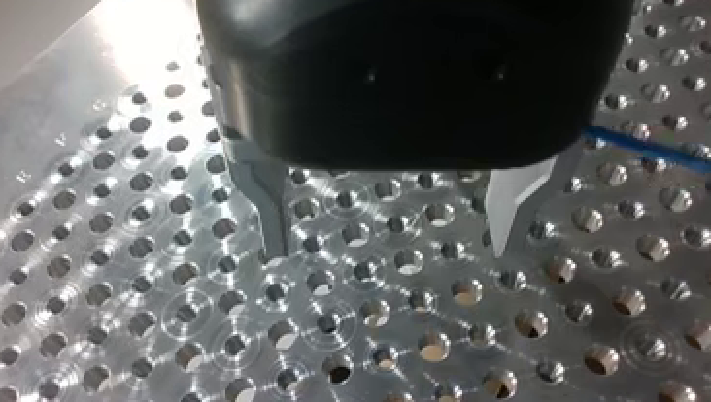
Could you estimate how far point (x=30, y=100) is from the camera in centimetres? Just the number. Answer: 24.6
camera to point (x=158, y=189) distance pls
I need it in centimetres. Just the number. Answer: 21.3
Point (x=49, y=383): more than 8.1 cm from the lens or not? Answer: yes
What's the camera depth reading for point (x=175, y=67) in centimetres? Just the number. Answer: 24.7
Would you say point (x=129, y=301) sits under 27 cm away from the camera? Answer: yes
